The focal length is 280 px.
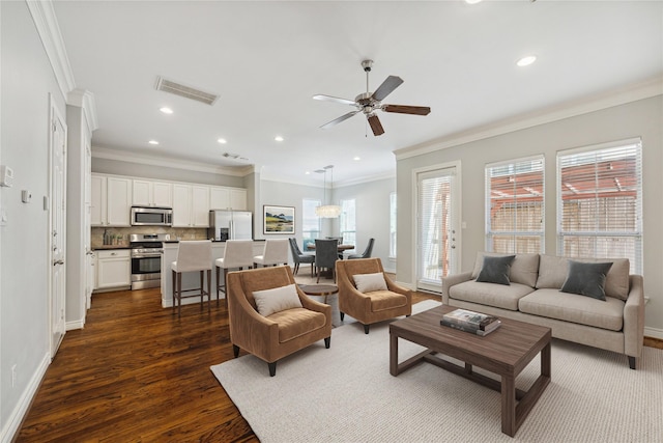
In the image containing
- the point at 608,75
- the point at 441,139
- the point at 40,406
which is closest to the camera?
the point at 40,406

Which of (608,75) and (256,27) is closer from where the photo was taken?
(256,27)

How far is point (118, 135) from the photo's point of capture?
4.80m

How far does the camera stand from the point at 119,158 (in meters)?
5.76

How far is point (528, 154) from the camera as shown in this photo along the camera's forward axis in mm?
3986

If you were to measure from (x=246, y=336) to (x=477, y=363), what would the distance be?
6.03 ft

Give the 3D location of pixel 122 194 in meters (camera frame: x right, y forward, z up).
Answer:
(-4.12, 5.62, 0.53)

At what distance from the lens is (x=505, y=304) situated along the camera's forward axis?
10.6ft

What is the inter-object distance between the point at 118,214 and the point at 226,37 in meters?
4.79

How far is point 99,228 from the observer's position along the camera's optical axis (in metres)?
5.61

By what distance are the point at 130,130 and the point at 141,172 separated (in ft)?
5.66

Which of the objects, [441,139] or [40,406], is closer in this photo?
[40,406]

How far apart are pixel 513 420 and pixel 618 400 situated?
1.02 metres

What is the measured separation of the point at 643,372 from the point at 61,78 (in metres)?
5.96

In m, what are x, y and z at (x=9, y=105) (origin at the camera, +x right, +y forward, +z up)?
(-1.90, 1.69, 0.69)

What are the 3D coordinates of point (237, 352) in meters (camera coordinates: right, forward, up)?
(-0.89, 2.71, -1.24)

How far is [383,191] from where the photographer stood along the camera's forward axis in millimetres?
7887

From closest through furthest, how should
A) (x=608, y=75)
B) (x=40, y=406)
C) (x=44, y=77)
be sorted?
(x=40, y=406), (x=44, y=77), (x=608, y=75)

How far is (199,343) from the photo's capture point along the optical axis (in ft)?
9.82

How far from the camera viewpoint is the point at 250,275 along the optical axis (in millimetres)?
2801

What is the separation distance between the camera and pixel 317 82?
307cm

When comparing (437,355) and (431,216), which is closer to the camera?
(437,355)

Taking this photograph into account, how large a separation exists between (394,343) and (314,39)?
2.62 m
